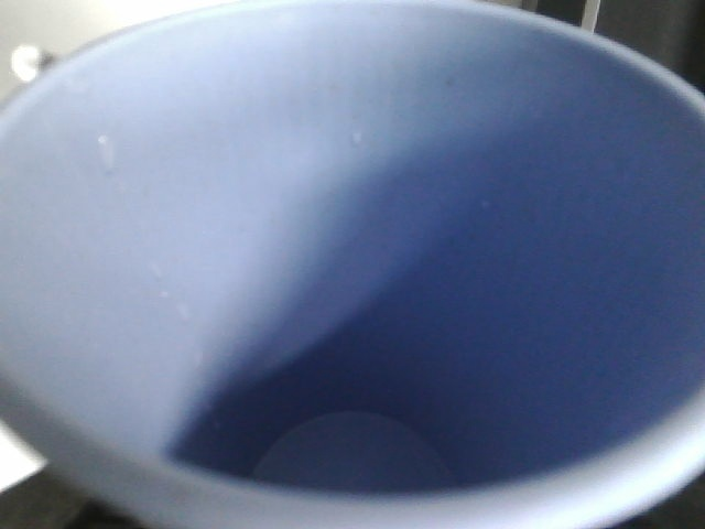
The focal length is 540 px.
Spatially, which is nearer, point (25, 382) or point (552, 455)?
point (25, 382)

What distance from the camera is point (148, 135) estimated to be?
0.094 metres

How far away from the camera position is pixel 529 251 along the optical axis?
108 mm

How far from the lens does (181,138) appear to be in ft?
0.324

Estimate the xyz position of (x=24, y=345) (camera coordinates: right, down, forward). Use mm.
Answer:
(-41, 11, 67)

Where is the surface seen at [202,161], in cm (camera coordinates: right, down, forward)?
(-2.9, -1.7, 10.3)

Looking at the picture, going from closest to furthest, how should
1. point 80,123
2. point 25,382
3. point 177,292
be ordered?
point 25,382 < point 80,123 < point 177,292

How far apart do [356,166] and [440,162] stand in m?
0.018

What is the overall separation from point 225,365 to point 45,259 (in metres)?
0.051

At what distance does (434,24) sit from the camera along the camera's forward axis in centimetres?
10.0

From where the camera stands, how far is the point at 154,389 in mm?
98

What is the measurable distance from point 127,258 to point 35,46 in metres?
0.328

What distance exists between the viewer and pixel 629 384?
0.267ft

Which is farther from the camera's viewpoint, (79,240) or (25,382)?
(79,240)

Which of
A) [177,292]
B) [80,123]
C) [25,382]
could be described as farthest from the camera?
[177,292]

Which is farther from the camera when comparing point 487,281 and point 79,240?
point 487,281

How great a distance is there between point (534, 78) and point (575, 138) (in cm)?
1.3

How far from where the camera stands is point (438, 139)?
0.363 ft

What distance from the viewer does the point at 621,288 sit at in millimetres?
89

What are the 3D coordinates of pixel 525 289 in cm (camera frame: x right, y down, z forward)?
(3.4, 0.7, 11.0)

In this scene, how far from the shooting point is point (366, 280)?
0.427 ft

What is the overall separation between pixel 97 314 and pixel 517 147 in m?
0.080

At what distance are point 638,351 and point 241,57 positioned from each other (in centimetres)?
8.3
